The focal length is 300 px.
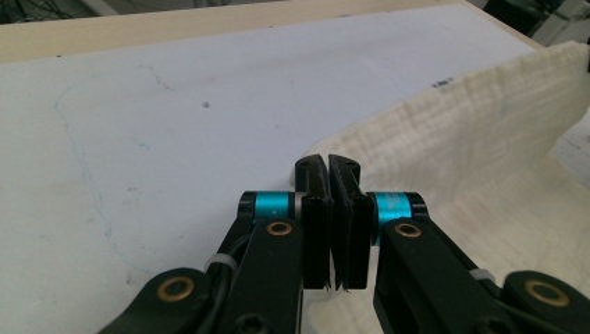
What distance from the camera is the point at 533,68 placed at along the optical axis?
0.679 feet

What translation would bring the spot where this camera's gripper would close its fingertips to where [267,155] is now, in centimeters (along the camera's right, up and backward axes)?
(-2.9, 1.6, -10.5)

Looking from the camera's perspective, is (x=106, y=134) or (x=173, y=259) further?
(x=106, y=134)

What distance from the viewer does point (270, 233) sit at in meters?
0.069

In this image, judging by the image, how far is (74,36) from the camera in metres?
0.257

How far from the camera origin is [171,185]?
0.613 feet

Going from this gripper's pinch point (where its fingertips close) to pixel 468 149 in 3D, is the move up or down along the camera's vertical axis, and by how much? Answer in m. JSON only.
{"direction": "up", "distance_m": 0.020}

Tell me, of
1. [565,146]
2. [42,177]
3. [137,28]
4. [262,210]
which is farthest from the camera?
[565,146]

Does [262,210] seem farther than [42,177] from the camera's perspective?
No

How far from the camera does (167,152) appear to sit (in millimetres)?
201

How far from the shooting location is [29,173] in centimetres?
17.2

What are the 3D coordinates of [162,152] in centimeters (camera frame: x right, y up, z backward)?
(-8.8, 1.0, -20.0)

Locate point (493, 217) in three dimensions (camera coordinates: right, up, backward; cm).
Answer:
(15.0, -3.8, -22.7)

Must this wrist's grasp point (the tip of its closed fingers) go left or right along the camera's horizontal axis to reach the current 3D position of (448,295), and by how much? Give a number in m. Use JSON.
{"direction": "right", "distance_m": 0.017}

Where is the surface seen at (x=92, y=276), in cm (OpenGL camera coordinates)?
(-9.9, -5.3, -14.7)

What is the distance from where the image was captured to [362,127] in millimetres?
170

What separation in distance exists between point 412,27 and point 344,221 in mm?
427

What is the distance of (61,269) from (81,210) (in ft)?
0.107

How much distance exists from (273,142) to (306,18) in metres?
0.215

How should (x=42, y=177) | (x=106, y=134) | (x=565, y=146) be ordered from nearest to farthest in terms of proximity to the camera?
(x=42, y=177) < (x=106, y=134) < (x=565, y=146)

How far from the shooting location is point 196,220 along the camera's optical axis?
0.176m

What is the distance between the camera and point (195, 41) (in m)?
0.287

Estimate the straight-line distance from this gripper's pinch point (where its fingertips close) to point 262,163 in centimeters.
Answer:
10.5

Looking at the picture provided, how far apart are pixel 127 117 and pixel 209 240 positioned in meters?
0.112

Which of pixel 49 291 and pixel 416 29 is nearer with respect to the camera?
pixel 49 291

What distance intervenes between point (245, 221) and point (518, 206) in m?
0.250

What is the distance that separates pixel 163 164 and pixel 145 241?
53 millimetres
